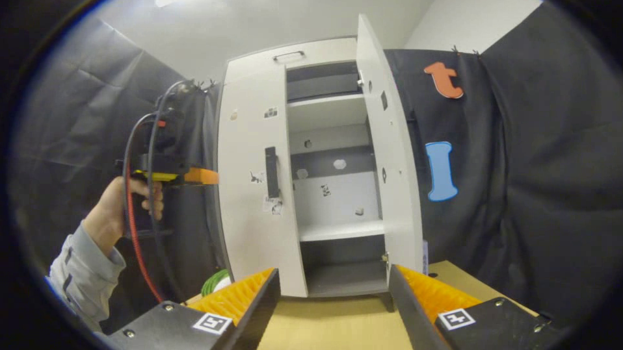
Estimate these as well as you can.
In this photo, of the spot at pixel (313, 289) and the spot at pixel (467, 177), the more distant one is the spot at pixel (467, 177).
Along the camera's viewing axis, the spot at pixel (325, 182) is 0.895m out.
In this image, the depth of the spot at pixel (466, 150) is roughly 0.808m.
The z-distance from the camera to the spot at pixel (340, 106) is 0.682m.
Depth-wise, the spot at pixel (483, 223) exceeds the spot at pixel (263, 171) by 0.176m.
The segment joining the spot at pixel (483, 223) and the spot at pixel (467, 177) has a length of 0.301m.
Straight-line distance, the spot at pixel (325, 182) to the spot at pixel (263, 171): 0.362m.
